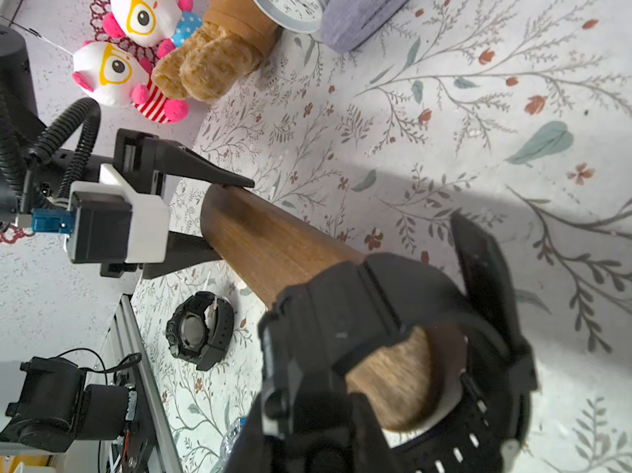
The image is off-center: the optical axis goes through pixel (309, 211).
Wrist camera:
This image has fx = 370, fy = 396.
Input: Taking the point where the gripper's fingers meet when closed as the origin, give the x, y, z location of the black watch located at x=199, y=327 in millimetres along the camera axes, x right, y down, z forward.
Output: (-127, 80, 326)
